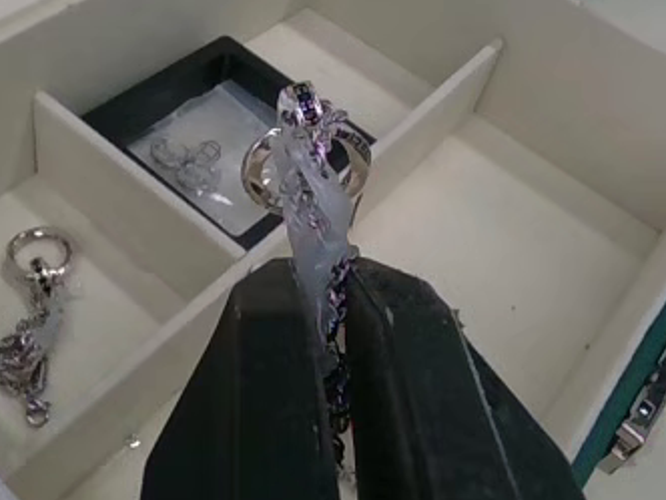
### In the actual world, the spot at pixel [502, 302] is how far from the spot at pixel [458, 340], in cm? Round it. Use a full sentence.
Measured in 3D, the distance from the spot at pixel [502, 302] to the spot at pixel [458, 340] is 17 centimetres.

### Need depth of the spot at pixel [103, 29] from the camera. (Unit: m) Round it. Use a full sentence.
The spot at pixel [103, 29] lies at roughly 0.21 metres from the camera.

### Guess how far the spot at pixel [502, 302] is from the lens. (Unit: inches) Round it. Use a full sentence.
In camera coordinates, the spot at pixel [502, 302] has a depth of 10 inches.

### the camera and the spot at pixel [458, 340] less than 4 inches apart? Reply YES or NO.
YES

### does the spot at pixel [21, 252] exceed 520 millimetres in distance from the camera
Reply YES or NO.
NO

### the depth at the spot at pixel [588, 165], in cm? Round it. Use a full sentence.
In this image, the depth of the spot at pixel [588, 165] is roughly 28 centimetres.

